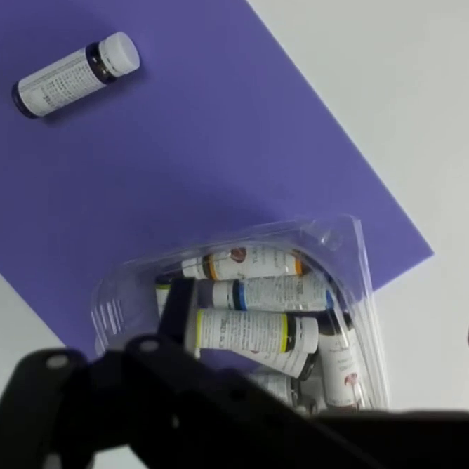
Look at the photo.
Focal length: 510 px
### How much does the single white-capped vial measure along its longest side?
0.081 metres

